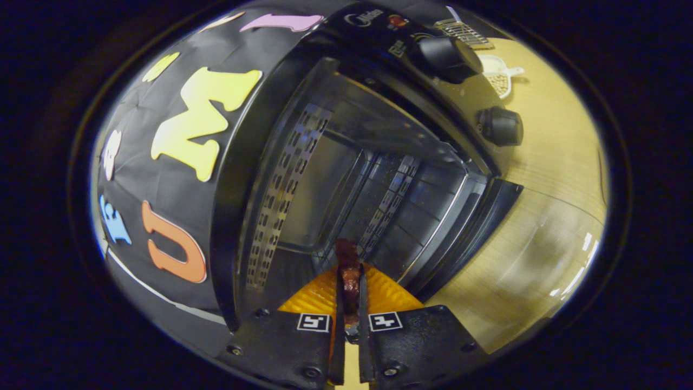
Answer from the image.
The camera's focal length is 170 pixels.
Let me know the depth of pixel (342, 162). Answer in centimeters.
28.0

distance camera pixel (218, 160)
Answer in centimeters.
33.1

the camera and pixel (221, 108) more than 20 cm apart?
yes

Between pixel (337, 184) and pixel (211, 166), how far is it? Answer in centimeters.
33.8

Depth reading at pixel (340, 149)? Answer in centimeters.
27.0

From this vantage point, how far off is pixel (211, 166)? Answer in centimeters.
32.7

